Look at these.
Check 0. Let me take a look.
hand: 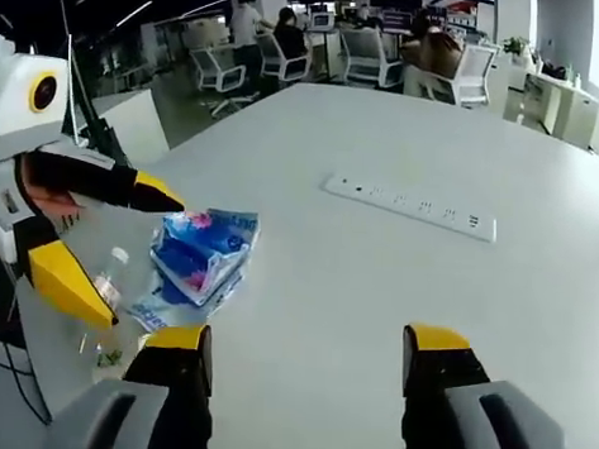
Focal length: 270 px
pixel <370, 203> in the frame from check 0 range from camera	409 millimetres
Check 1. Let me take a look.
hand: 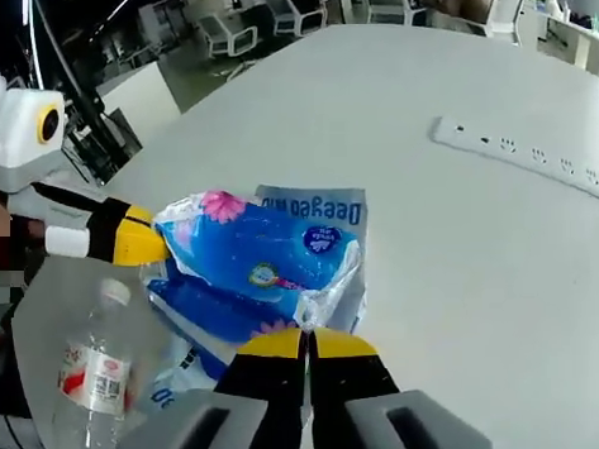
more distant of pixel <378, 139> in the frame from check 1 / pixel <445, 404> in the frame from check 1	pixel <378, 139> in the frame from check 1
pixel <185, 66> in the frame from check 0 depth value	4269 millimetres
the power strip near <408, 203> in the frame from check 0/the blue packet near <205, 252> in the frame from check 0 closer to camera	the blue packet
